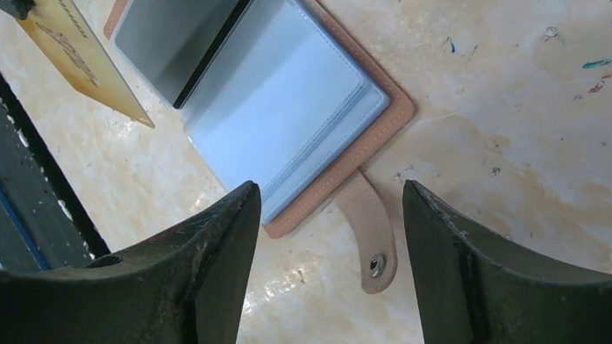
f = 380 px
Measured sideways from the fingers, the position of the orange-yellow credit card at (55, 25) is 10.3 centimeters left.
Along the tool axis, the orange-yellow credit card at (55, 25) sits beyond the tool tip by 4.2 centimeters.
